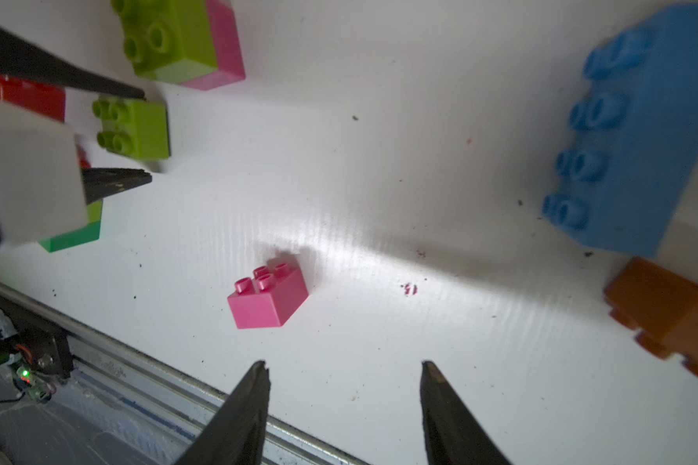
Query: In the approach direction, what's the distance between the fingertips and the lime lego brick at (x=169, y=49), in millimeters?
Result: Roughly 69 mm.
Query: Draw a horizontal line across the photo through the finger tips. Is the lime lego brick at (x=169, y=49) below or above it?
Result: Above.
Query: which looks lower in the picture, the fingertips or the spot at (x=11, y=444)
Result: The spot at (x=11, y=444).
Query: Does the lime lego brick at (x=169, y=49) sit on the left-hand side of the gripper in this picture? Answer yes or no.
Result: Yes.
